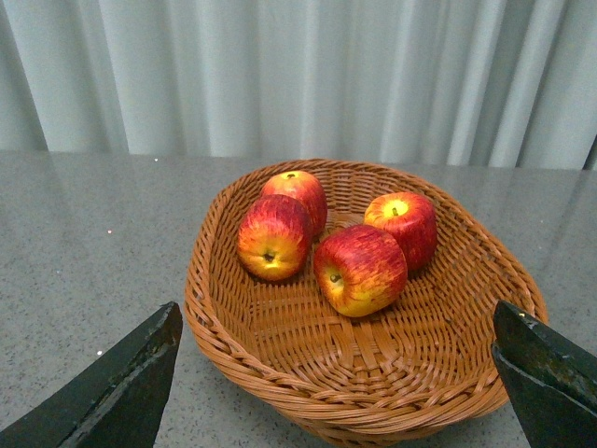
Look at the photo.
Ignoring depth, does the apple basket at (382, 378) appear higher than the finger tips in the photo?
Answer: No.
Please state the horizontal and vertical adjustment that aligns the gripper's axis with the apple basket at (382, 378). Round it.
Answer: Move the gripper 0.05 m to the right and 0.14 m down.
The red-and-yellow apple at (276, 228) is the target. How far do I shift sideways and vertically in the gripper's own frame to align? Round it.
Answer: The sideways and vertical offset from the gripper's axis to the red-and-yellow apple at (276, 228) is 0.03 m to the left and 0.08 m down.
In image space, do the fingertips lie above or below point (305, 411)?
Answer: In the 2D image, the fingertips are above point (305, 411).
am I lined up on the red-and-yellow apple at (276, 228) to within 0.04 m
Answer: No.
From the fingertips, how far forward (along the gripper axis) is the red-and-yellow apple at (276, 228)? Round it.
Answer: Estimated 0.18 m.
